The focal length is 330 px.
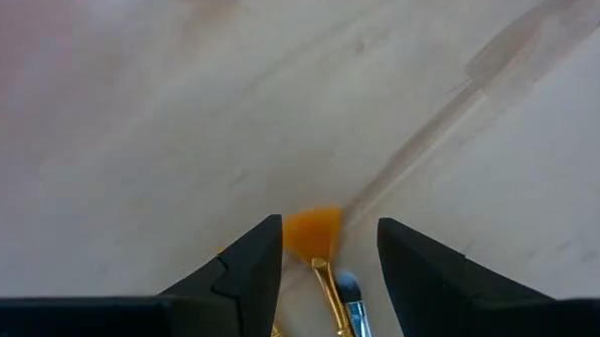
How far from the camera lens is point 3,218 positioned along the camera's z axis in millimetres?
115

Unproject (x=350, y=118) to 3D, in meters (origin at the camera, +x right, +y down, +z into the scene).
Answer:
(0.019, -0.018, 0.120)

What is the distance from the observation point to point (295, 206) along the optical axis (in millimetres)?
118

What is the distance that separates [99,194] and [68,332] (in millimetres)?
93

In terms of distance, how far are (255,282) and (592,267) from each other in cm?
12.9

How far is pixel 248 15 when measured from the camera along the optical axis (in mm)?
121

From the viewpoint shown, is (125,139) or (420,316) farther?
(125,139)

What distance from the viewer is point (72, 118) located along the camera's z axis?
118 millimetres

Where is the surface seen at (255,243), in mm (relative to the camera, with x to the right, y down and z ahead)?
(-11, 19, 83)

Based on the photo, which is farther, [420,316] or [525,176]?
[525,176]

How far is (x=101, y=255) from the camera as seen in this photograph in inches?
4.55

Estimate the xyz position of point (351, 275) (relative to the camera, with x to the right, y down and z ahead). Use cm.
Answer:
(1.9, 3.8, 11.7)

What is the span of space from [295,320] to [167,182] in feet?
0.221

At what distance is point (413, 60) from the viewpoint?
12.2cm

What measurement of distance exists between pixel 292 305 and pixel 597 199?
120 millimetres

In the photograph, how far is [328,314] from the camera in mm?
116

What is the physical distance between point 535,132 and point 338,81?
76mm

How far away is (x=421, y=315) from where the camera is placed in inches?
2.98

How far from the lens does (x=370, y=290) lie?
0.117m

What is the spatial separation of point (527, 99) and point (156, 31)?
141 mm
